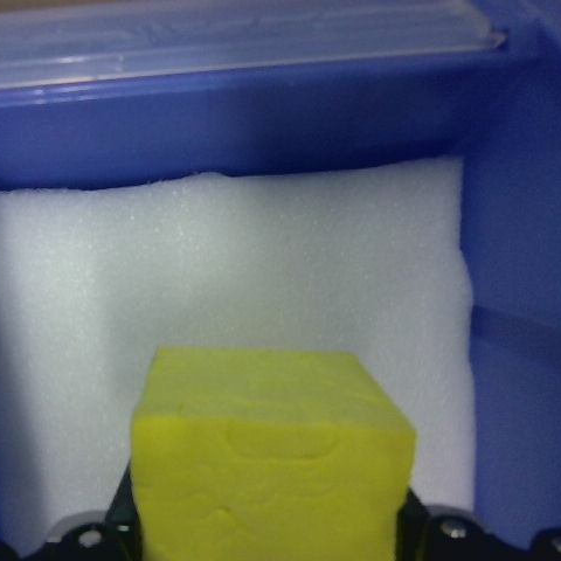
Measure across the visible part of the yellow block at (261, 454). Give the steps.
Physical size ≈ 6.6 cm
Endpoints: (131, 454), (414, 454)
Apparent size = 414 - 131 = 283 px
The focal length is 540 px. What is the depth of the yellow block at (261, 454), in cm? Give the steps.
Depth = focal length * physical size / apparent size = 540 * 6.6 / 283 = 12.6 cm
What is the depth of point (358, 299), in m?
0.185
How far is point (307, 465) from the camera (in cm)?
13.1
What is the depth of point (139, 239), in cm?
18.0
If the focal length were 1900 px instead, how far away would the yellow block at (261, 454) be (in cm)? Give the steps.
Depth = focal length * physical size / apparent size = 1900 * 6.6 / 283 = 44.3 cm
